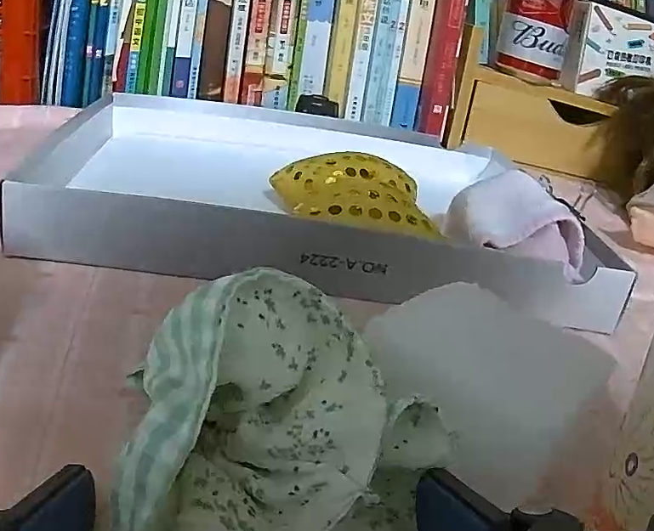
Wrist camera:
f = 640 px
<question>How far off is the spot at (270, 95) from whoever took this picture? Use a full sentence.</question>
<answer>The estimated depth of the spot at (270, 95) from the camera is 576 mm.</answer>
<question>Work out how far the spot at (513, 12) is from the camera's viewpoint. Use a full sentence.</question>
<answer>The estimated depth of the spot at (513, 12) from the camera is 548 mm.</answer>
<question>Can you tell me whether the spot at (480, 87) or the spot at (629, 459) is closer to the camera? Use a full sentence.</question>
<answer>For the spot at (480, 87) versus the spot at (629, 459), closer to the camera is the spot at (629, 459).</answer>
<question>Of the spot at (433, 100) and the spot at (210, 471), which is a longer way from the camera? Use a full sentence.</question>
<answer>Seen from the camera, of the spot at (433, 100) and the spot at (210, 471) the further one is the spot at (433, 100).</answer>
